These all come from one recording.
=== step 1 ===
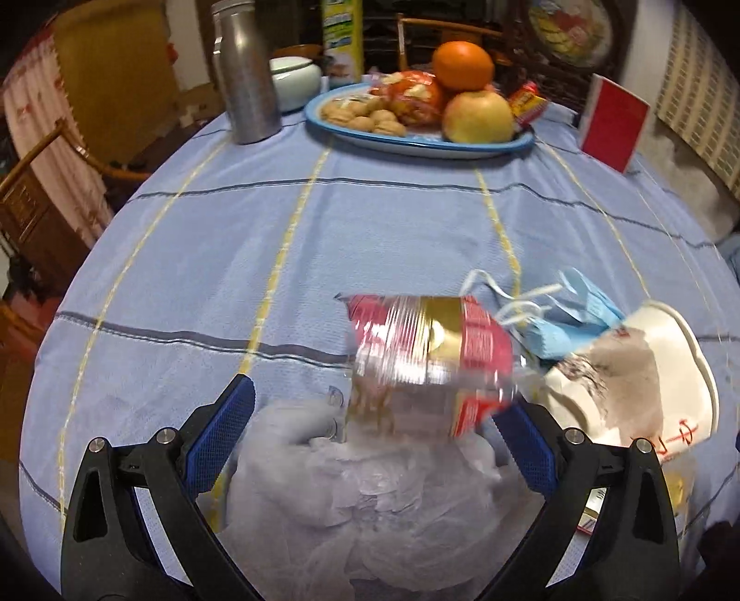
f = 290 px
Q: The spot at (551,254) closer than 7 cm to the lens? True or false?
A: False
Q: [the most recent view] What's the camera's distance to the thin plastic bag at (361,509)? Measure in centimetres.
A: Roughly 8.6 cm
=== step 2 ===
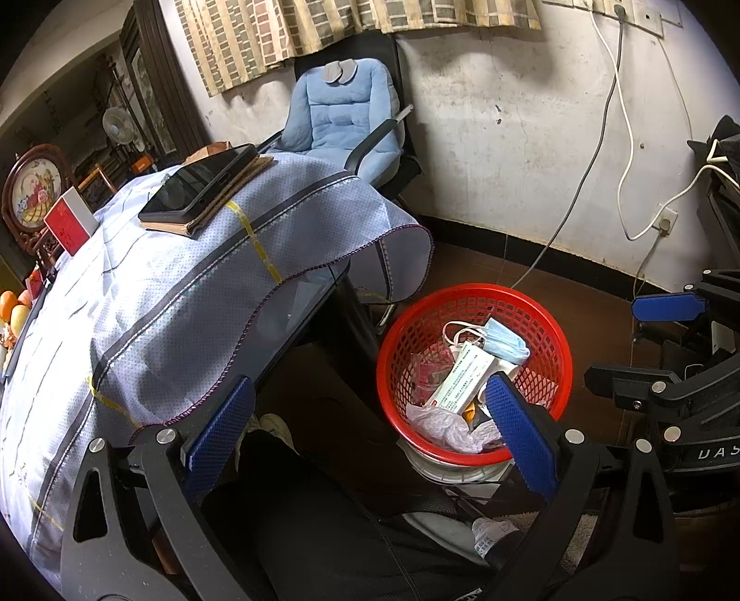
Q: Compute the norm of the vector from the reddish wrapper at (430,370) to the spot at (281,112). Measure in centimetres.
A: Roughly 128.4 cm
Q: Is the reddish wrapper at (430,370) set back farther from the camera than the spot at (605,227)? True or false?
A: False
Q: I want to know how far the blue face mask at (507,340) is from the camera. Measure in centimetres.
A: Roughly 33.1 cm
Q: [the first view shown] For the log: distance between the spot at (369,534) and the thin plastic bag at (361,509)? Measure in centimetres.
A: Roughly 1.3 cm
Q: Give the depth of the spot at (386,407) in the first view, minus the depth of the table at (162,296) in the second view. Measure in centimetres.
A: -6.1 cm
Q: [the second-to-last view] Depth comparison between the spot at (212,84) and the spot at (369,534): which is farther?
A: The spot at (212,84)
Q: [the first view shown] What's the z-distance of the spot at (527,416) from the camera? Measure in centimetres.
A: Roughly 7.5 cm
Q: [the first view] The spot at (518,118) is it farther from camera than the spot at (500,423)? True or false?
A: True
